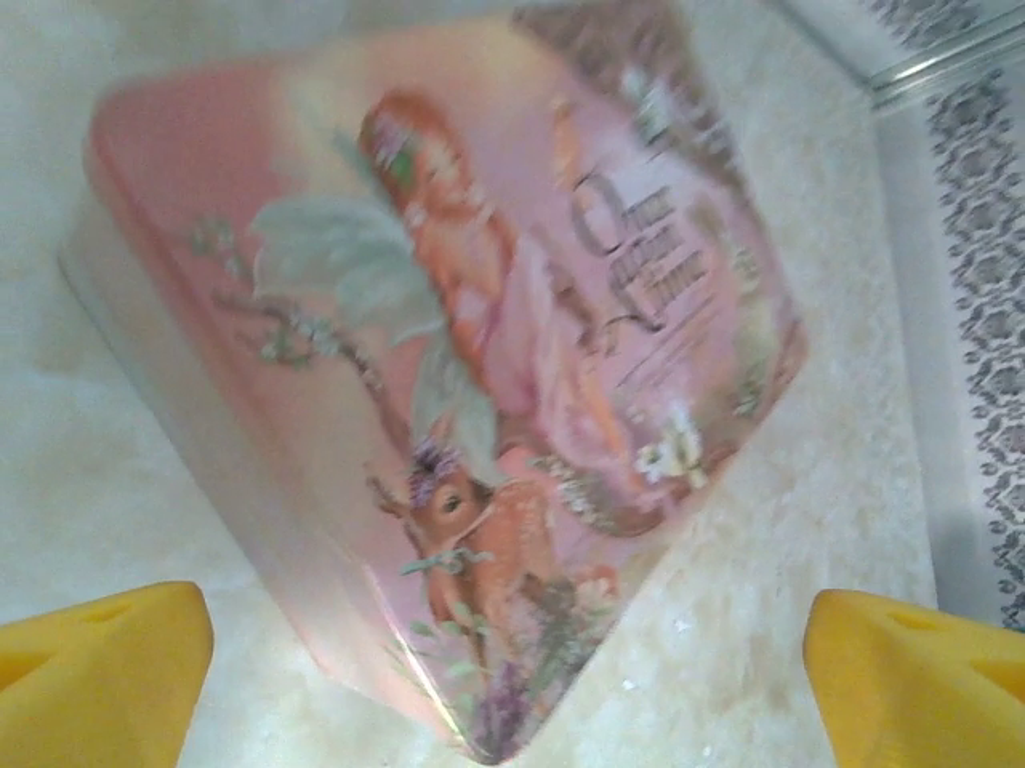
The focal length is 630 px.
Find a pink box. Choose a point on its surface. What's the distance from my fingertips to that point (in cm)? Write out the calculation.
Where the fingertips would meet: pixel (507, 619), depth: about 9.4 cm
Pink box: pixel (436, 288), depth: about 16.3 cm
Forward = object depth - fingertip depth = 16.3 - 9.4 = 6.9 cm
Right of the fingertips: about -1.8 cm
Down from the fingertips: about -6.0 cm
Straight-line distance = sqrt(forward^2 + right^2 + down^2) = sqrt(6.9^2 + (-1.8)^2 + (-6.0)^2) = 9.3 cm
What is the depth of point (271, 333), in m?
0.133
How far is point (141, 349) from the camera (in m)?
0.168
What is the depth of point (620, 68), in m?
0.232
